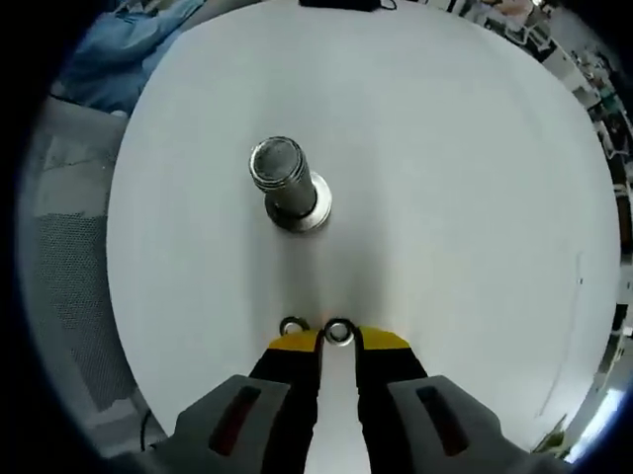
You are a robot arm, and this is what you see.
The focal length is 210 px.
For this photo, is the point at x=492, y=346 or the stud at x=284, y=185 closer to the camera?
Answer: the stud at x=284, y=185
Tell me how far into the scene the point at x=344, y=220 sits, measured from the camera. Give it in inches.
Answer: 5.0 inches
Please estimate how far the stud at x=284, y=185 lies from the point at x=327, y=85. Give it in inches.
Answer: 5.0 inches
